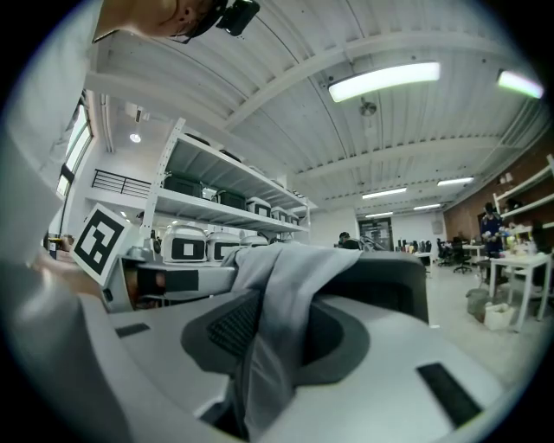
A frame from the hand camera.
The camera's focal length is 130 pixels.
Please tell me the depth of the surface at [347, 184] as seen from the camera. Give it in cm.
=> Approx. 331.3 cm
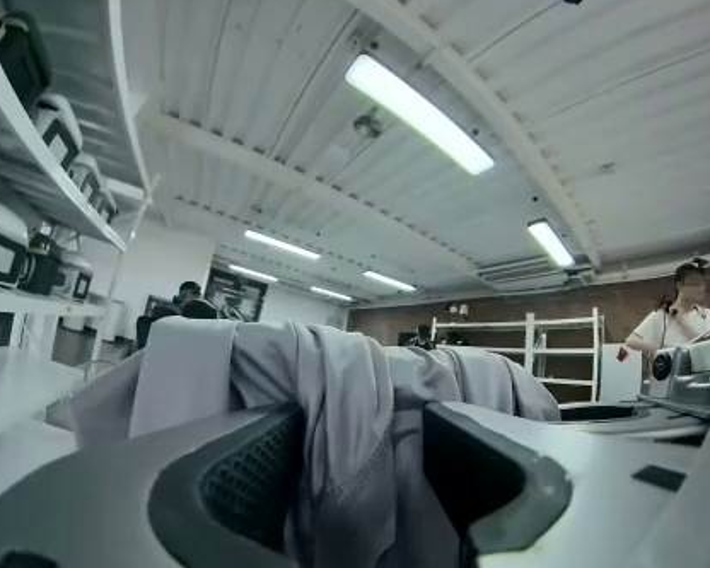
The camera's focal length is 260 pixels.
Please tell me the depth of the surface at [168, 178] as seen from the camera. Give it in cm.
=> Approx. 305.5 cm
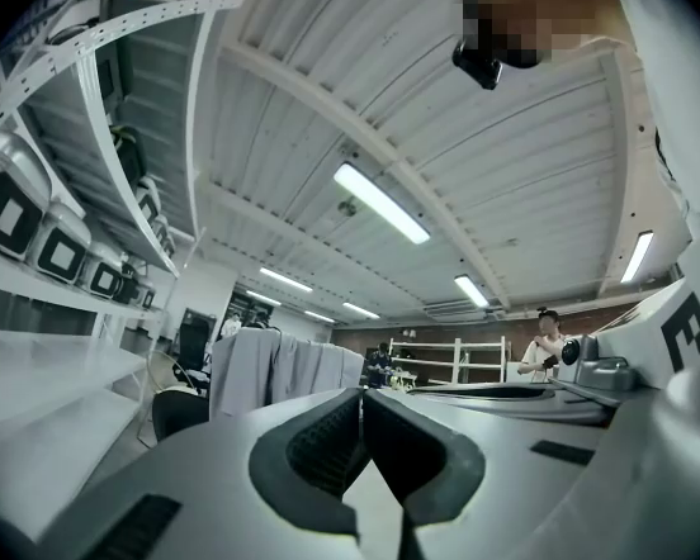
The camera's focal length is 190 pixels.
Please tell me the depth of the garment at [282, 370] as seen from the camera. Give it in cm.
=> Approx. 26.5 cm
